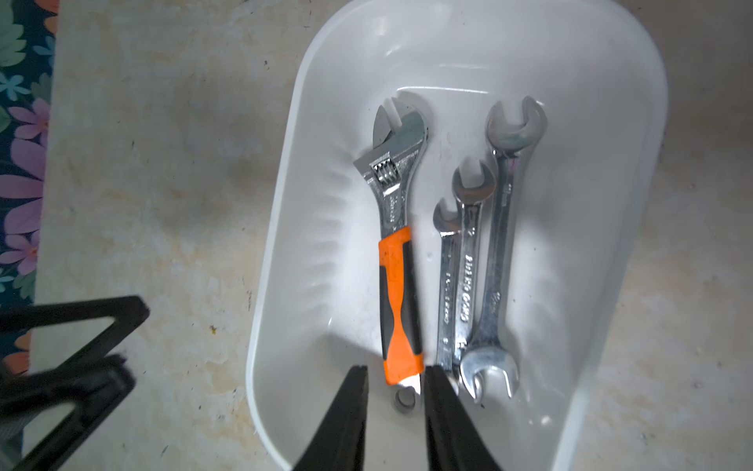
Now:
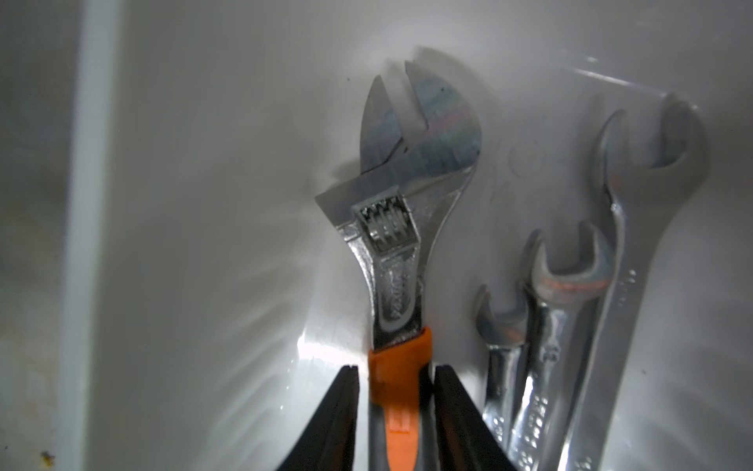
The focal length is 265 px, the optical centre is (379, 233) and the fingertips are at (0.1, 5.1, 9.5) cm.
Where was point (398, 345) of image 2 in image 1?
[392, 233]
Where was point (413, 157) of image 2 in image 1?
[397, 139]
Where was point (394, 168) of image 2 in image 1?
[388, 145]
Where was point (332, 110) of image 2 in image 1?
[360, 123]
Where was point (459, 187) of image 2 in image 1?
[418, 150]
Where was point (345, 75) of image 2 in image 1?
[367, 107]
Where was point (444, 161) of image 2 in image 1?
[411, 139]
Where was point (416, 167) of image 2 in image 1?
[398, 143]
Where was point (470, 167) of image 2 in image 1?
[421, 140]
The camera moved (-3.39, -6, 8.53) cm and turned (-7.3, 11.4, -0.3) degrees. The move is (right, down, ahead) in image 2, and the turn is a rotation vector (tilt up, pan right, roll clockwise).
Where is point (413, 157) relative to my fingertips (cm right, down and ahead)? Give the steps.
In image 1: (397, 139)
Lens distortion: small
Without the rotation = (397, 139) rotated by (7.3, -11.4, 0.3) degrees = (344, 98)
Shift in x = 344 - 413 = -69 px
Pixels from centre = 344 - 379 = -35 px
Depth = (focal length * move right - pixels from centre * move ahead) / shift = (265 * (-3.39) - (-35) * 8.53) / (-69) = (-898.35 - (-298.55)) / (-69) = -599.8 / (-69) = 8.7 cm
Right of the camera: about 1.1 cm
Down from the camera: about -2.3 cm
From the fingertips = (right, down, depth) - fingertips = (1.1, -2.3, 8.7) - (0.1, 5.1, 9.5) = (1.0, -7.4, -0.8) cm
Between the fingers? no
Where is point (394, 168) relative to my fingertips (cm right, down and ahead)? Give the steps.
In image 1: (388, 145)
Lens distortion: small, but non-square pixels can throw off triangulation
Depth: about 8.2 cm
Right of the camera = (x - centre x) * depth / focal length = (394 - 379) * 8.2 / 265 = 0.5 cm
Down from the camera = (y - centre y) * depth / focal length = (168 - 233) * 8.2 / 265 = -2.0 cm
From the fingertips = (right, down, depth) - fingertips = (0.5, -2.0, 8.2) - (0.1, 5.1, 9.5) = (0.4, -7.1, -1.3) cm
Between the fingers? no
